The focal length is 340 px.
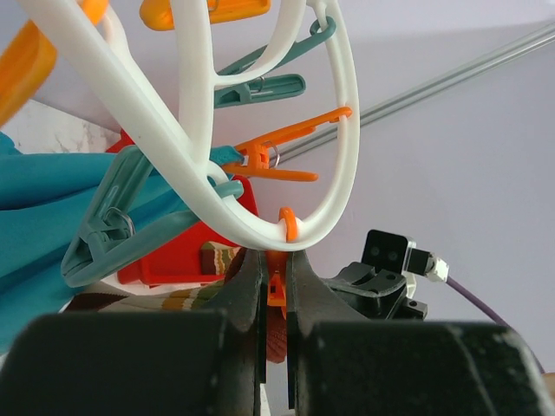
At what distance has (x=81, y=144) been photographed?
1.973 ft

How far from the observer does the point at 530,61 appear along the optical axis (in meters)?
0.77

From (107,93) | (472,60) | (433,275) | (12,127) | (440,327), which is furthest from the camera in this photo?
(472,60)

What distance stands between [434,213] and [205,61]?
803mm

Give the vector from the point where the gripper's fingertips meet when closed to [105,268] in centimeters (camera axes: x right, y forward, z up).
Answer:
(-6.6, -2.0, -0.4)

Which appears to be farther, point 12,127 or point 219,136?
point 219,136

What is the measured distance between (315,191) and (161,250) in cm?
43.2

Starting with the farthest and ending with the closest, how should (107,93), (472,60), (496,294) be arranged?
(472,60), (496,294), (107,93)

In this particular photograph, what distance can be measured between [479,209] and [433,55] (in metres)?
0.36

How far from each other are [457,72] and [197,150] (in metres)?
0.91

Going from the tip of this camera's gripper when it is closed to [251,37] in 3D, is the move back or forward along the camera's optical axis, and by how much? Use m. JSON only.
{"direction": "forward", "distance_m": 0.398}

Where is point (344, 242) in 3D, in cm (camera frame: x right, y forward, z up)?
(15.9, 86.8, -8.4)

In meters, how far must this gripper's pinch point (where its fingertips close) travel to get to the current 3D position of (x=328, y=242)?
0.75

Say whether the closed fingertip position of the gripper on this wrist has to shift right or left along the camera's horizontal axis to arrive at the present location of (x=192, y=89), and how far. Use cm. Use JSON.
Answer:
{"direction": "left", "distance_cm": 2.2}

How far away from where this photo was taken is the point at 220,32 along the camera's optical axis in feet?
1.71

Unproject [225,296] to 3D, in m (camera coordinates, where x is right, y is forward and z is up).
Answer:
(-0.015, 0.089, -0.023)

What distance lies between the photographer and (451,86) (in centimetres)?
82.4

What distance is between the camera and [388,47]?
2.228 ft

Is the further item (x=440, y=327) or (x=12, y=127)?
(x=12, y=127)

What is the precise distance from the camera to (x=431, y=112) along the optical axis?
0.83 m

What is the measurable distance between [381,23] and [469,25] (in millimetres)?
223

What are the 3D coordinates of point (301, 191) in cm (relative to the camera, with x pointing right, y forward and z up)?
(5.2, 94.1, 5.1)

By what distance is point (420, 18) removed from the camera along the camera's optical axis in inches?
24.83

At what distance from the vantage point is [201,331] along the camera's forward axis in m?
0.03

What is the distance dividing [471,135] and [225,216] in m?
0.85

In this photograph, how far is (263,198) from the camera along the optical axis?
99.0 centimetres

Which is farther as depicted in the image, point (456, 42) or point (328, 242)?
point (328, 242)
